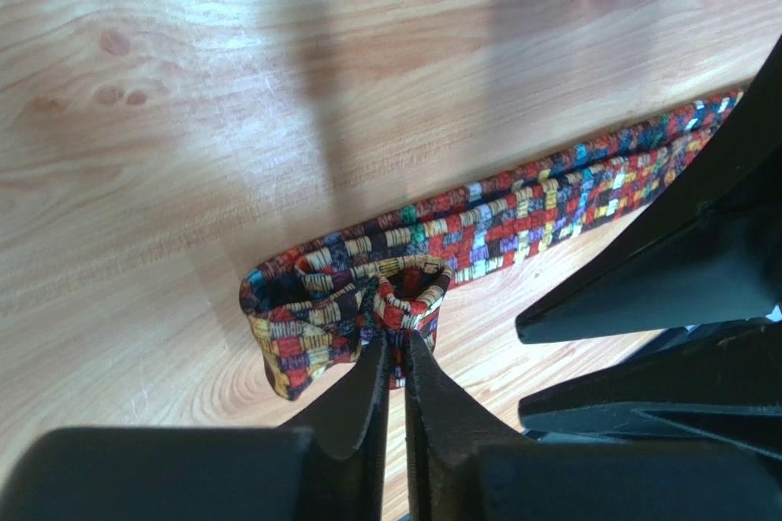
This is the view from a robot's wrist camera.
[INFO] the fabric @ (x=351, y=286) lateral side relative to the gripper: left
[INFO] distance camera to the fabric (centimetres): 14
